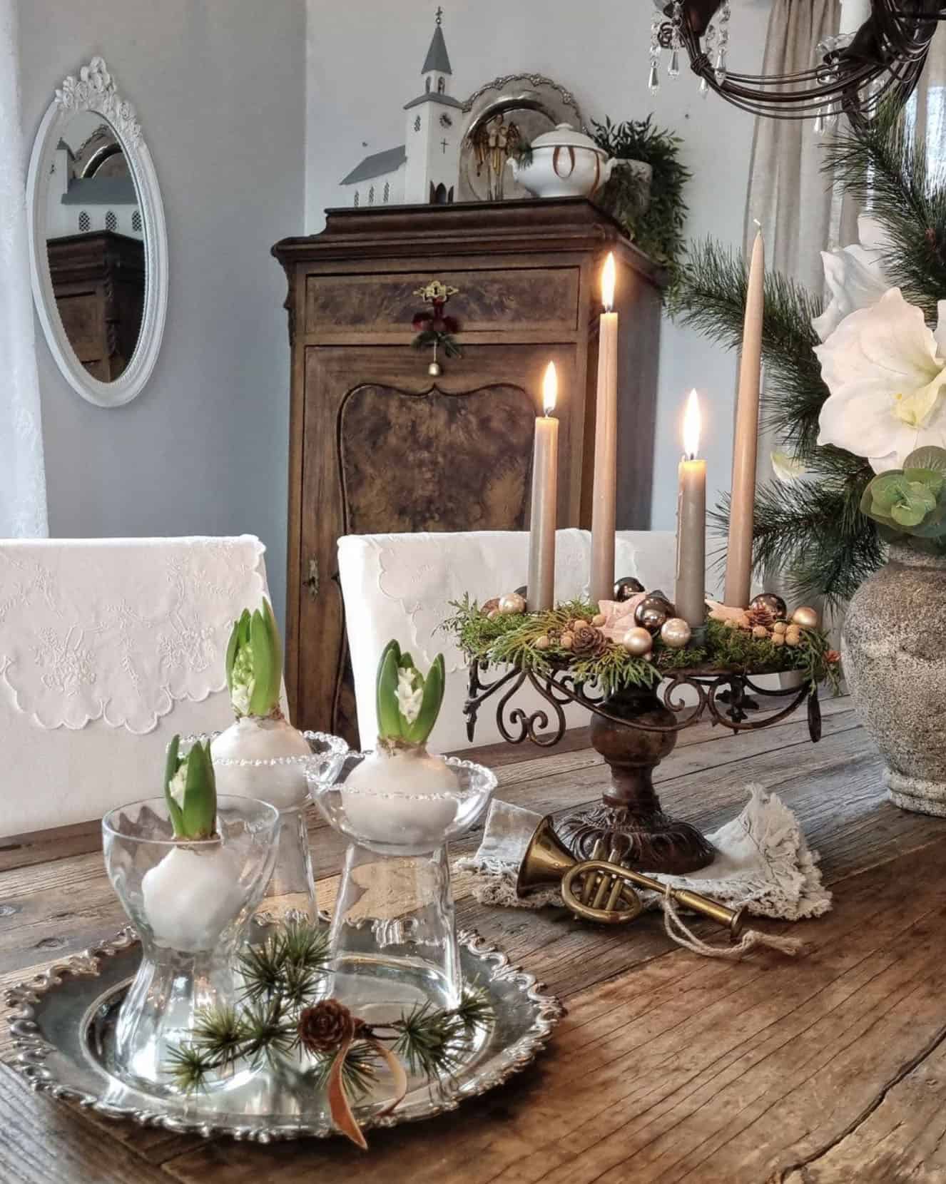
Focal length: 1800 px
Which is the more faraway one, the metal scrollwork stand or point (154,675)? Tell me briefly. Answer: Point (154,675) is more distant.
Quick one: depth of the embroidered chair cover at (441,579)? Tell me briefly. Answer: 1.98 m, roughly.
need distance the glass vase at (182,922) to the metal scrollwork stand at (633,749)
Tell me briefly. Answer: roughly 0.46 m
Could you estimate how far the glass vase at (182,922) is from the camera? Tell me briefly. Answer: 0.94 m.
Need depth of the grey taper candle at (545,502) from the camera. Tell me briefly. Answer: Estimated at 1.32 m.
Tell me which of the white embroidered cloth at (730,877) and point (129,553) is more distant from the lens. Tell me briefly. Answer: Point (129,553) is the farther one.
